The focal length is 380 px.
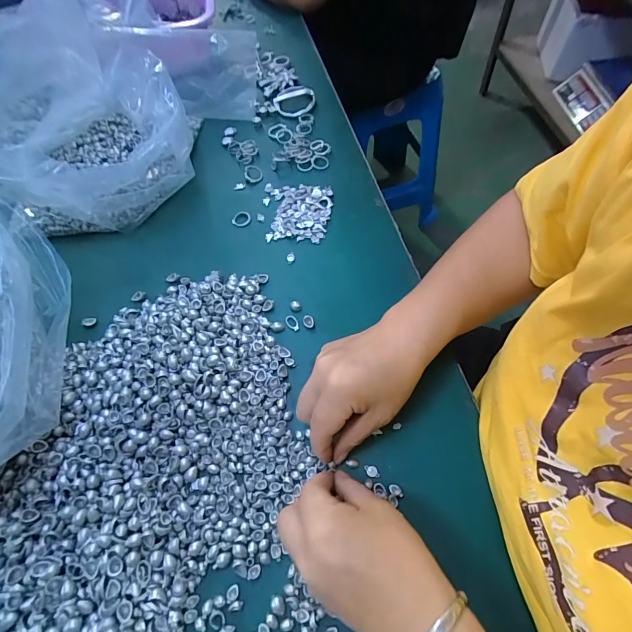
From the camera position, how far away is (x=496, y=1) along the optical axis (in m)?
1.33

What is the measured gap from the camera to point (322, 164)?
48.9 centimetres

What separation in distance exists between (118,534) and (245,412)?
0.13 meters

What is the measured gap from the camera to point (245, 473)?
313mm

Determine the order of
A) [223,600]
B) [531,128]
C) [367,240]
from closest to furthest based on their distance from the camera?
[223,600] → [367,240] → [531,128]

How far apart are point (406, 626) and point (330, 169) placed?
44.6cm

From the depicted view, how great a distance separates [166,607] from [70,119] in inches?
20.42

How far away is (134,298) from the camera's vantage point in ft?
1.35

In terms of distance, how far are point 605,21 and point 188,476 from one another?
1.46 m

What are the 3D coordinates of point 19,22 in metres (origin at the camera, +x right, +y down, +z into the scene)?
(-0.343, -0.340, 0.444)

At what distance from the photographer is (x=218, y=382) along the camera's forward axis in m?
0.34

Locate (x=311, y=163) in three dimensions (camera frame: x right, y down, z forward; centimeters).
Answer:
(-0.6, -19.4, 48.9)

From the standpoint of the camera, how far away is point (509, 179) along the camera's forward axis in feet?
4.34

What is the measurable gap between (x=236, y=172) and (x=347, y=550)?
442 mm

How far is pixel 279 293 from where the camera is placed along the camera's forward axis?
0.40m

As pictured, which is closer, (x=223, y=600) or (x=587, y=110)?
(x=223, y=600)

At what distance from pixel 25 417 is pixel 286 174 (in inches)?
14.67

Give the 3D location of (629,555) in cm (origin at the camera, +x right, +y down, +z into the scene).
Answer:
(13.7, 10.5, 16.8)

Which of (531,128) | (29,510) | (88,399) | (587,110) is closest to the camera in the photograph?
(29,510)

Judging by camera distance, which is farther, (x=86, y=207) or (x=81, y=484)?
(x=86, y=207)

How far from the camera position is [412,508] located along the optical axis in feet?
0.95

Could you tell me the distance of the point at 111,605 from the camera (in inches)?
10.35

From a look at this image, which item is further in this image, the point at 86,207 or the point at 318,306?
the point at 86,207
